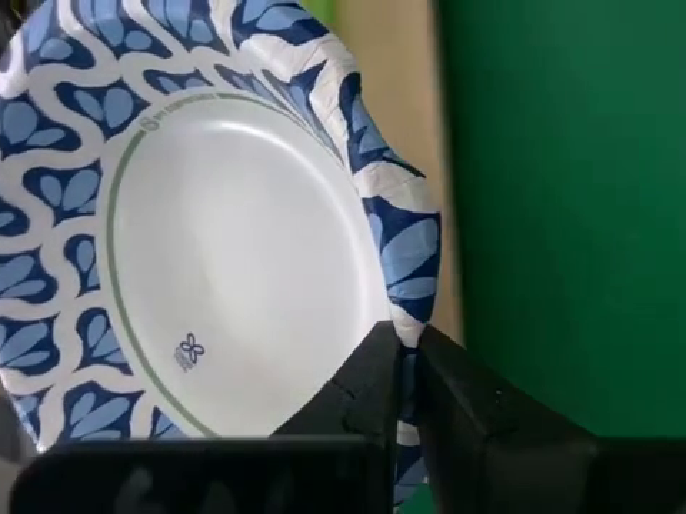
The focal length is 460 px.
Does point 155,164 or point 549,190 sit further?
point 549,190

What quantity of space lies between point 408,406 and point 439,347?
1.4cm

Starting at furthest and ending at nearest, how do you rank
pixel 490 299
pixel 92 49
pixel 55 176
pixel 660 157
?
pixel 490 299 → pixel 660 157 → pixel 55 176 → pixel 92 49

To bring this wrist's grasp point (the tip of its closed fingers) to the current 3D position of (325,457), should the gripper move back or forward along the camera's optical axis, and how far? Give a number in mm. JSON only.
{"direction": "back", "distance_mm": 74}

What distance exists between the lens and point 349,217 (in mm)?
142

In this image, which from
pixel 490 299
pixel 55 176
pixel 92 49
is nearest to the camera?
pixel 92 49

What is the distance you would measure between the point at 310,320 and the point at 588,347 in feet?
0.62

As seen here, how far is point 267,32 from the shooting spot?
0.11 meters

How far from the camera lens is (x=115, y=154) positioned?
17.0 centimetres

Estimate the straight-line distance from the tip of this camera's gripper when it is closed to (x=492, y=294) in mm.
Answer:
201

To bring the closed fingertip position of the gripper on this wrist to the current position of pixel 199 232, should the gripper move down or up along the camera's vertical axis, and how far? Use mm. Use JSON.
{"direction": "up", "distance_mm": 30}

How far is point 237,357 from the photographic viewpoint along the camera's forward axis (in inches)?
6.87

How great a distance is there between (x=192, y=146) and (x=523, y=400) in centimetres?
14.1

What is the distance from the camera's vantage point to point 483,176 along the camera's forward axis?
0.950ft

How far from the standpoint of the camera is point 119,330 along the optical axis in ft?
0.59

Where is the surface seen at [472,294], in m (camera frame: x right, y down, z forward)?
(0.085, 0.025, 0.300)

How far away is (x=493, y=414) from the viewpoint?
6.3 cm

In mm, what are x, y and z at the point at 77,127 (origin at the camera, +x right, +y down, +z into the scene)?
(-90, -44, 161)

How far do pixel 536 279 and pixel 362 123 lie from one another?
214 millimetres

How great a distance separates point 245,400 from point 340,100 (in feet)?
0.38

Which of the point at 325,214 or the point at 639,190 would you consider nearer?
the point at 325,214

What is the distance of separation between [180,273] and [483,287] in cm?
19.2

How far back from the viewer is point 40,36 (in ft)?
0.47

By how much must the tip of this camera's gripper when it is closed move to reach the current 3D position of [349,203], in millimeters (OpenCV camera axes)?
(-13, -36, 32)

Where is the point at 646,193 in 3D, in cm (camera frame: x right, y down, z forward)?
(16.2, -3.4, 23.9)

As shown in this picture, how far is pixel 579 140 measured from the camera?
0.840 ft
